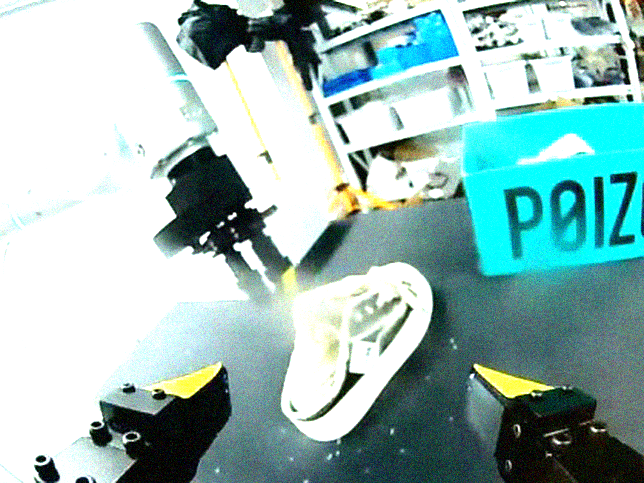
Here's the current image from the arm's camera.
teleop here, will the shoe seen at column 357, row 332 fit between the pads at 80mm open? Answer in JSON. {"value": false}
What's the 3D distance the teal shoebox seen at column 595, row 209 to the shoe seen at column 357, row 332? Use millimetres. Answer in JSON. {"value_mm": 328}
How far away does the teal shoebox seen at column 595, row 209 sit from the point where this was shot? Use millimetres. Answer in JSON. {"value_mm": 318}
